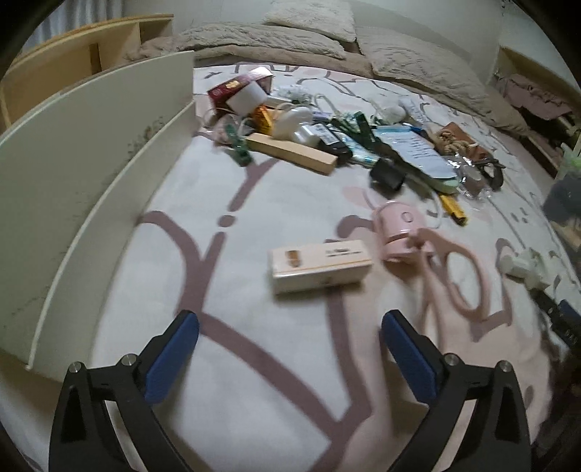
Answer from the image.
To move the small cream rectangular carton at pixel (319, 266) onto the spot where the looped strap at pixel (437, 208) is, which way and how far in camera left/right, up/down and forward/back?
right: 13.2 cm / up: 4.9 cm / forward: 6.8 cm
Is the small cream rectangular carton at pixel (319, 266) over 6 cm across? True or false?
false
